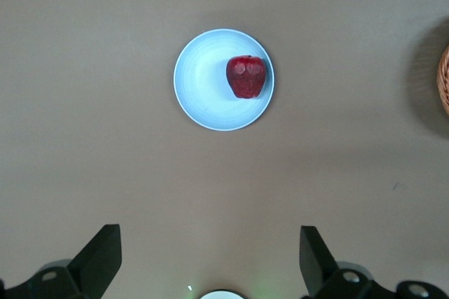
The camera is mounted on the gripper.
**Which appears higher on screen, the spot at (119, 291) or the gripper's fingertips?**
The gripper's fingertips

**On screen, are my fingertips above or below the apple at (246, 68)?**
Below

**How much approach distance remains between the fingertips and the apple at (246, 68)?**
39.2 centimeters

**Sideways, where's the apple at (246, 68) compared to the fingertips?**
Right by 4.1 centimeters

